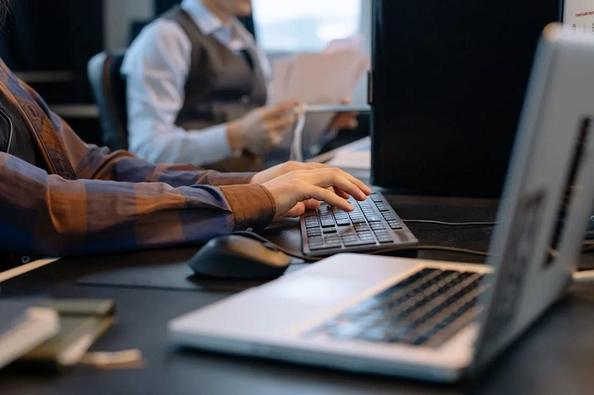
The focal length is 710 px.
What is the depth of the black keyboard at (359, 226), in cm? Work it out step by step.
Endpoints: (302, 251), (416, 237)
Physical span: about 14.6 cm
Apparent span = sqrt((416 - 302)^2 + (251 - 237)^2) = 115 px
Depth = focal length * physical span / apparent span = 710 * 14.6 / 115 = 90.1 cm
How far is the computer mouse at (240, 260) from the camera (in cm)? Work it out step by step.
Endpoints: (189, 260), (291, 260)
Physical span: about 10.3 cm
Apparent span = 291 - 189 = 102 px
Depth = focal length * physical span / apparent span = 710 * 10.3 / 102 = 71.7 cm
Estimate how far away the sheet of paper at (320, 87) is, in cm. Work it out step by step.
Endpoints: (365, 51), (303, 146)
Physical span: about 33.8 cm
Apparent span = sqrt((365 - 303)^2 + (146 - 51)^2) = 113 px
Depth = focal length * physical span / apparent span = 710 * 33.8 / 113 = 212.4 cm
